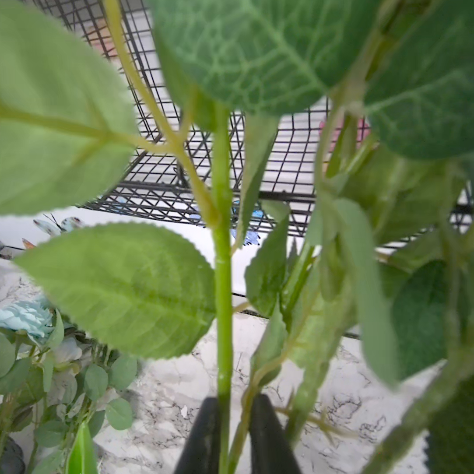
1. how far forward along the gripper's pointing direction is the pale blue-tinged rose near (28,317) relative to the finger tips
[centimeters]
21.3 centimeters
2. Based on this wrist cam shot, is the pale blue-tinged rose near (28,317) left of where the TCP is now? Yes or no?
Yes
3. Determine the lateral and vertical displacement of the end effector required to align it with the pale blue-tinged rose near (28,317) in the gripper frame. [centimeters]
Left: 23.9 centimeters / down: 13.8 centimeters
